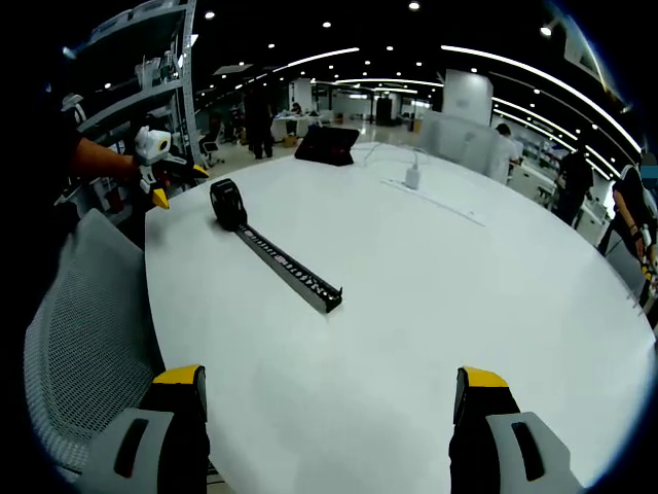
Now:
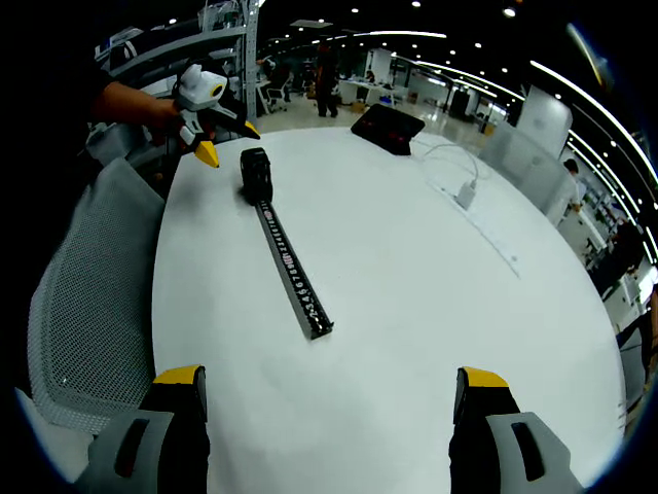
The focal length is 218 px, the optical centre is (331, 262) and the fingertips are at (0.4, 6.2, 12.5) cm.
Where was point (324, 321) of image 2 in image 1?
[333, 292]
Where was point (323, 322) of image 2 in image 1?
[332, 293]
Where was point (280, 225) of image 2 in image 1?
[262, 237]
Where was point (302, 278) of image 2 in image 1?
[300, 268]
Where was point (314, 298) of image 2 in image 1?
[316, 279]
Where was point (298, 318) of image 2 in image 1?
[307, 300]
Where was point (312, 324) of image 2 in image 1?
[322, 298]
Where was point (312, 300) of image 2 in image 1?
[314, 281]
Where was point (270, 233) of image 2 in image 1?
[256, 245]
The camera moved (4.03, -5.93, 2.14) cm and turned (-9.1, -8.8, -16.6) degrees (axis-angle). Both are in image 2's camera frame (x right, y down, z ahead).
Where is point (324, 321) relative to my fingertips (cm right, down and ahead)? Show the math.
Same point in image 1: (333, 292)
Lens distortion: small
Without the rotation = (333, 292) rotated by (9.1, 8.8, 16.6) degrees = (362, 262)
Shift in y = 262 − 321 = -59 px
Pixels from centre = 262 − 262 = 0 px
Depth = (focal length × move down − pixels from centre × move ahead) ÷ shift = (218 × (-5.93) − 0 × 2.14) ÷ (-59) = (-1292.74 − 0) ÷ (-59) = -1292.74 ÷ (-59) = 21.9 cm
Right of the camera ≈ -0.7 cm
Down from the camera ≈ 6.1 cm
From the fingertips = (right, down, depth) − fingertips = (-0.7, 6.1, 21.9) − (0.4, 6.2, 12.5) = (-1.1, -0.1, 9.4) cm
If I closed now, would that point be between the fingertips? no
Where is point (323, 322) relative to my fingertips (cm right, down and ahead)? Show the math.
Same point in image 1: (332, 293)
Lens distortion: small
Without the rotation = (332, 293) rotated by (9.1, 8.8, 16.6) degrees = (361, 263)
Shift in y = 263 − 322 = -59 px
Pixels from centre = 263 − 262 = 1 px
Depth = (focal length × move down − pixels from centre × move ahead) ÷ shift = (218 × (-5.93) − 1 × 2.14) ÷ (-59) = (-1292.74 − 2.14) ÷ (-59) = -1294.88 ÷ (-59) = 21.9 cm
Right of the camera ≈ -0.8 cm
Down from the camera ≈ 6.2 cm
From the fingertips = (right, down, depth) − fingertips = (-0.8, 6.2, 21.9) − (0.4, 6.2, 12.5) = (-1.2, 0.0, 9.4) cm
If I closed now, would that point be between the fingertips? no
